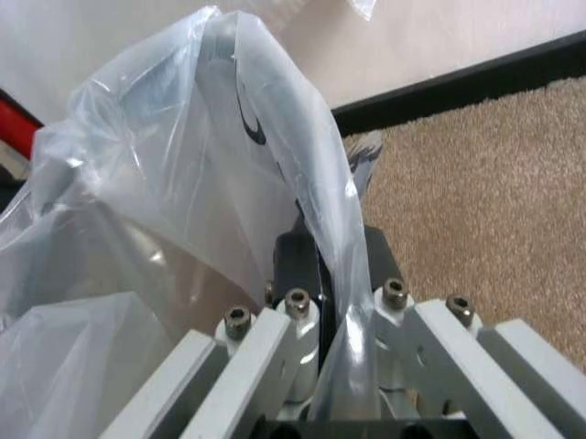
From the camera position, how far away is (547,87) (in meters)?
0.39

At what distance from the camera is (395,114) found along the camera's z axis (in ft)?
1.56

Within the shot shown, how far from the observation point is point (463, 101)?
0.43 meters

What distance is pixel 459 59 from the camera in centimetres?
40.0

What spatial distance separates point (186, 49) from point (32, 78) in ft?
2.37

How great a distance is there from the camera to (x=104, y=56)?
1.762 ft

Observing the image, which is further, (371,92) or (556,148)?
(371,92)

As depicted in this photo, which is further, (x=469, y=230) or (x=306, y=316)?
(x=469, y=230)

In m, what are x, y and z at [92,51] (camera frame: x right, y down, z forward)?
(-0.359, -0.233, 0.537)

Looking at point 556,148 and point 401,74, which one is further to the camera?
point 401,74

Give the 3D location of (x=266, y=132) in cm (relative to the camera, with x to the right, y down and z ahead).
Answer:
(-0.9, -2.6, 11.4)

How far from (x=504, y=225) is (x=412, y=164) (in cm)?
13.8

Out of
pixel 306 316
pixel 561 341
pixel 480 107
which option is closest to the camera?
pixel 306 316

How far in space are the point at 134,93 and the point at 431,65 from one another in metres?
0.40

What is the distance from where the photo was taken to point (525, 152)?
1.232ft

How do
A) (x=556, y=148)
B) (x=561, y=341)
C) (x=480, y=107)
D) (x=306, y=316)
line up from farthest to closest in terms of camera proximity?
(x=480, y=107), (x=556, y=148), (x=561, y=341), (x=306, y=316)

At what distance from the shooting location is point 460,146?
0.42 m

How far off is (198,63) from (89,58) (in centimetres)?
55.8

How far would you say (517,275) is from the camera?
33.2 centimetres

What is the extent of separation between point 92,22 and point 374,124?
0.49 meters

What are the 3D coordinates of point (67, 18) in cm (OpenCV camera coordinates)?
(-37.7, -25.8, 49.8)

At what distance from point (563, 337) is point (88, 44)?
2.451ft

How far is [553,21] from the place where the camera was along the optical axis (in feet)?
1.13
